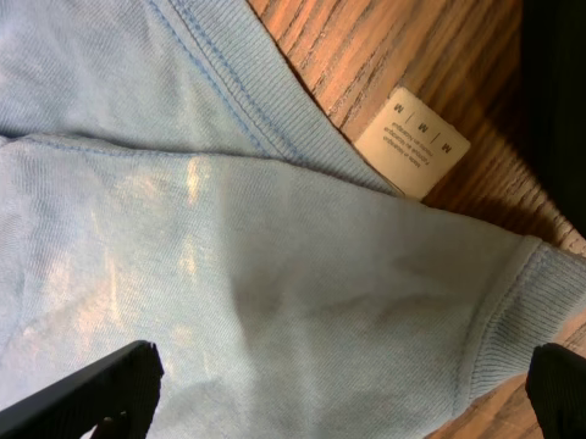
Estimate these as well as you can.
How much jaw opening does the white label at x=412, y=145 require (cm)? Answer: About 2.5 cm.
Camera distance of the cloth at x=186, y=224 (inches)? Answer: Roughly 5.2 in.
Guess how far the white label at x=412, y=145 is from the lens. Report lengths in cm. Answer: Roughly 11.3 cm from the viewpoint.
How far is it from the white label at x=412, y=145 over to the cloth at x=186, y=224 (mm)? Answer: Close to 78 mm.
